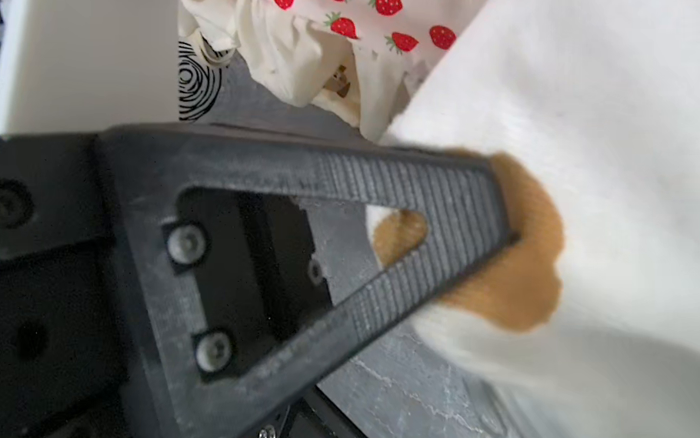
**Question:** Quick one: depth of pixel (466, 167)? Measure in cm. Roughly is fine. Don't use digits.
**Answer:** nine centimetres

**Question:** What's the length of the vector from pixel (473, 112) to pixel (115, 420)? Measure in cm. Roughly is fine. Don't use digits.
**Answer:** ten centimetres

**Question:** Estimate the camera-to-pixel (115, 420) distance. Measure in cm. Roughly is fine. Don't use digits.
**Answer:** twelve centimetres

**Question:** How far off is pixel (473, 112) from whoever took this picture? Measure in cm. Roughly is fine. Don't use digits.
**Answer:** ten centimetres

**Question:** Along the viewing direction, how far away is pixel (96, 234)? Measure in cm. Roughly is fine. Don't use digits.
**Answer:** eleven centimetres

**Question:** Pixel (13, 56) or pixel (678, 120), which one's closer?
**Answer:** pixel (678, 120)

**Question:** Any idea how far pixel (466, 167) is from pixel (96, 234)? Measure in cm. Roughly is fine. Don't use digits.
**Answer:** seven centimetres

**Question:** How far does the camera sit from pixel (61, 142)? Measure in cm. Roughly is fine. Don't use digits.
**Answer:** eleven centimetres

